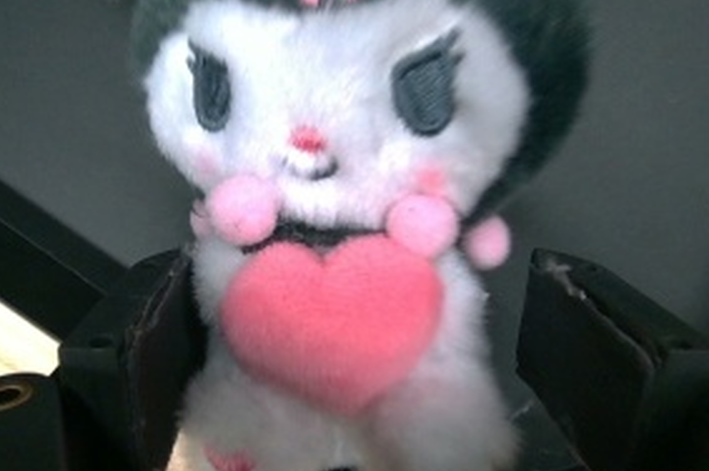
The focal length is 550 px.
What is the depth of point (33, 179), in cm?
12.6
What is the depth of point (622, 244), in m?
0.124
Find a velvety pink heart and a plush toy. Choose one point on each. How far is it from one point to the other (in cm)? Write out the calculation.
Velvety pink heart: at (331, 316), depth: about 7.9 cm
Plush toy: at (364, 88), depth: about 7.9 cm
Offset across the image: about 3.3 cm
Depth offset = 7.9 - 7.9 = 0.0 cm
Distance = sqrt(offset across the image^2 + depth offset^2) = sqrt(3.3^2 + 0.0^2) = 3.3 cm
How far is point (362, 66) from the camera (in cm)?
7.8
